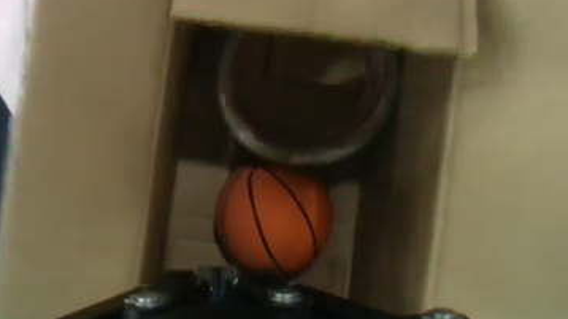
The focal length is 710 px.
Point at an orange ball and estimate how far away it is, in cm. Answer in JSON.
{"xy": [273, 213], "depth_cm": 34.0}
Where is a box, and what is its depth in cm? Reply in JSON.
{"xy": [498, 2], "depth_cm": 25.3}
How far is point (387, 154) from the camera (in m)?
0.341
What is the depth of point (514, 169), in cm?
24.2
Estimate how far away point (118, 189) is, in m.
0.251
